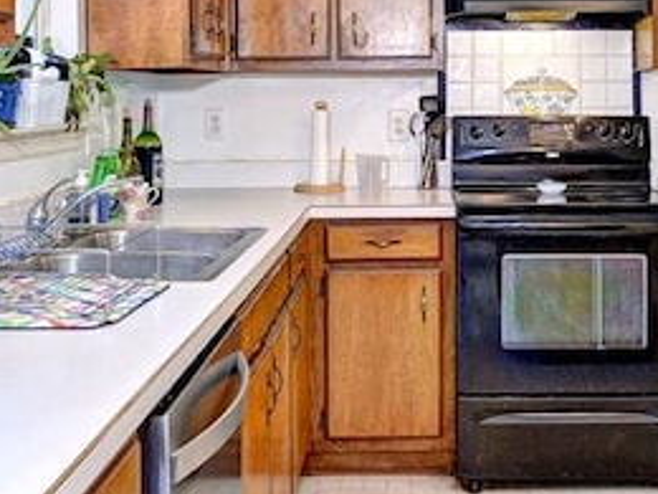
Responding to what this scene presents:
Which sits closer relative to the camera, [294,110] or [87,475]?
[87,475]

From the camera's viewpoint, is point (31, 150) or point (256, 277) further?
point (31, 150)

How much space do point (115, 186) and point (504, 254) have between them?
4.03 ft

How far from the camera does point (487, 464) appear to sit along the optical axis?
304cm

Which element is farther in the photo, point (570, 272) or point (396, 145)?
point (396, 145)

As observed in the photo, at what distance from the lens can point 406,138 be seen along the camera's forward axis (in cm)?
365

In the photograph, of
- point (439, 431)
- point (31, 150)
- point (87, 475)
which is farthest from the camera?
point (439, 431)

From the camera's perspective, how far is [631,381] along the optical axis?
9.73 feet

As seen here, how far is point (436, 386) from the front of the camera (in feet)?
10.2

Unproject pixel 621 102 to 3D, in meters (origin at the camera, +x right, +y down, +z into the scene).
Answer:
(1.14, -0.56, 3.55)

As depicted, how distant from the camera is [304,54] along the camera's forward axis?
3.35 metres

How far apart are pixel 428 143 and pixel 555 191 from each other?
1.82ft

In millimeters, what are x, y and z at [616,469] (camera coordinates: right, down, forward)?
(913, 703, 2985)

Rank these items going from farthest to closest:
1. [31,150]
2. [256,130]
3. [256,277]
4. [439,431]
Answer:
[256,130]
[439,431]
[31,150]
[256,277]

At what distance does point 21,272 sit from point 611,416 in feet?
6.12

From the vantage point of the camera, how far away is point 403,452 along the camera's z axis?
317 cm

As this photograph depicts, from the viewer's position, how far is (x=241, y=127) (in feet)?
12.1

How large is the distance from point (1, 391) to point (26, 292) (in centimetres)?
58

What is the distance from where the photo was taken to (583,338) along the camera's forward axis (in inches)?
117

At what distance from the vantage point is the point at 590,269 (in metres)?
2.94

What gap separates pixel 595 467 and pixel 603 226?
760 mm

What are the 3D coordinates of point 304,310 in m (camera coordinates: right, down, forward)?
(-0.07, 0.19, 2.97)

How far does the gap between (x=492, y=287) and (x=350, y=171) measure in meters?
0.91
